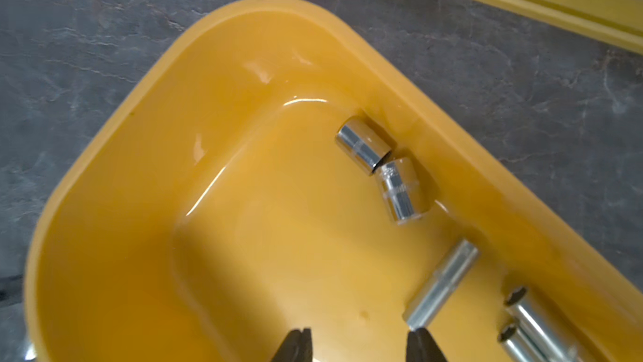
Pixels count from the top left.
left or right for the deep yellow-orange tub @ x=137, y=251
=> left
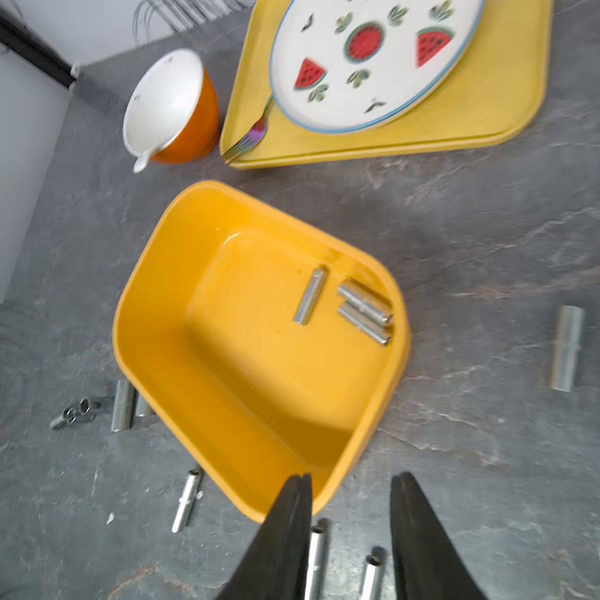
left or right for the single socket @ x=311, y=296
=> left
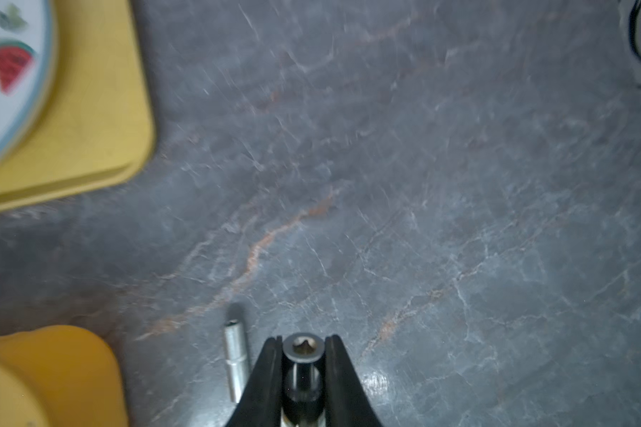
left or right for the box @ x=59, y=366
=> left
